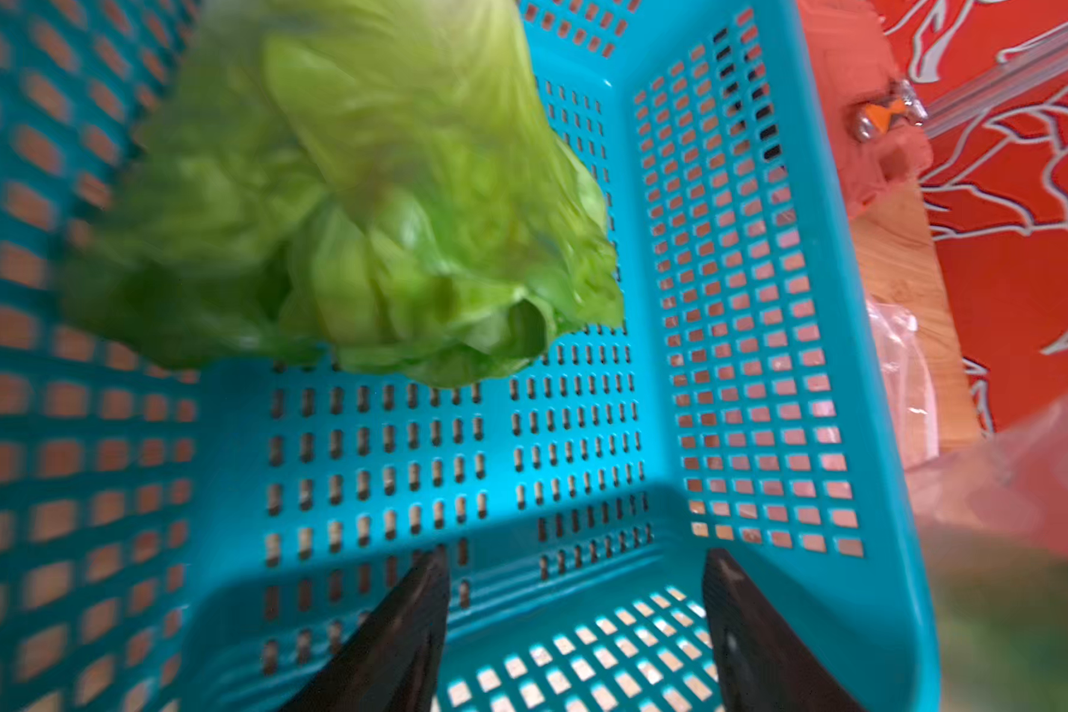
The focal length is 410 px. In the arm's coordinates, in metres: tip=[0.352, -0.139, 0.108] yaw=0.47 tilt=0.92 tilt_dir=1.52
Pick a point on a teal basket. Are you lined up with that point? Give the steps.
Teal basket: at (215, 510)
Spot straight below the gripper: (458, 528)
Error right in the image ≈ -0.078 m
Error up in the image ≈ 0.010 m
Image right, in the arm's axes = (cos(yaw), sin(yaw)) = (cos(0.47), sin(0.47)) = (0.892, 0.453)
Image up, in the arm's axes = (-sin(yaw), cos(yaw)) = (-0.453, 0.892)
Move = error right × image right + error up × image up = -0.078 × (0.892, 0.453) + 0.010 × (-0.453, 0.892) = (-0.074, -0.026) m
Goal = tip + move = (0.352, -0.139) + (-0.074, -0.026) = (0.278, -0.165) m
Distance to move = √((-0.074)² + (-0.026)²) = 0.078 m
Lined up (within 0.02 m)? 0.078 ≥ 0.02, so no
